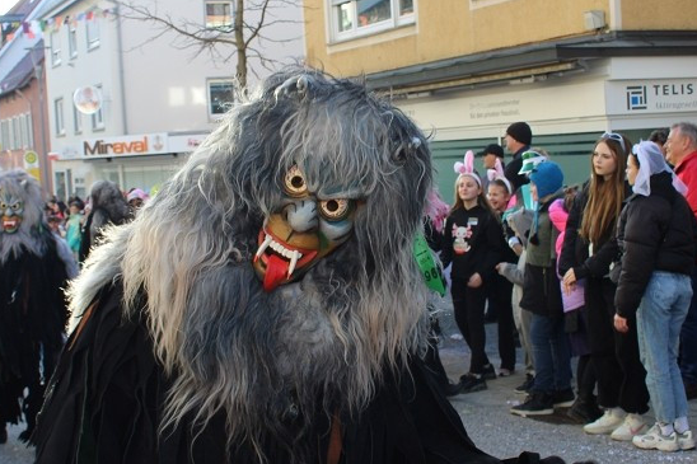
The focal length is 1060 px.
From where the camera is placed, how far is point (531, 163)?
7.87m

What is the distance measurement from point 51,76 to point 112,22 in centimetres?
784

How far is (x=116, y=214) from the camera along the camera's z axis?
356 inches

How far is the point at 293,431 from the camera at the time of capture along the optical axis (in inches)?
87.5

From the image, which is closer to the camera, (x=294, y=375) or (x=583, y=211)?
(x=294, y=375)

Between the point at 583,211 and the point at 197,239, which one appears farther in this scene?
the point at 583,211

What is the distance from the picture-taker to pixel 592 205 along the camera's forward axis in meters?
6.61

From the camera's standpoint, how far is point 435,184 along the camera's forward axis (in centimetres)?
239

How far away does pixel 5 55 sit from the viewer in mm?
47953

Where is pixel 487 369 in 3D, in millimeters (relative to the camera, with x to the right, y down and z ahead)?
(1118, 1102, 8558)

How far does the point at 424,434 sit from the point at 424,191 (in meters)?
0.54

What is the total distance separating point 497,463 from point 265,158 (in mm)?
836

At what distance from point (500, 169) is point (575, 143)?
16.7ft

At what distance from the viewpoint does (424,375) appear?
7.79 ft

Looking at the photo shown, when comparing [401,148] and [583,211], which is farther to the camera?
[583,211]

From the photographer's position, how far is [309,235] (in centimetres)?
219

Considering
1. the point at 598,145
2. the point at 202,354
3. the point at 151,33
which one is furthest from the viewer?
the point at 151,33

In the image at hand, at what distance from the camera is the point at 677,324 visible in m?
6.23

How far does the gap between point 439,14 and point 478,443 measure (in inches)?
428

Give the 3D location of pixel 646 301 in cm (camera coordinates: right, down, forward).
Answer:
(171, 40, 613)

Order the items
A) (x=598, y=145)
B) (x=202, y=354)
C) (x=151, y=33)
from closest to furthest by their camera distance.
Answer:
(x=202, y=354) < (x=598, y=145) < (x=151, y=33)

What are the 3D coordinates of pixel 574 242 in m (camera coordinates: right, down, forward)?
(1.44, 0.06, 6.81)

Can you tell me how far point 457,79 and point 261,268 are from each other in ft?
45.2
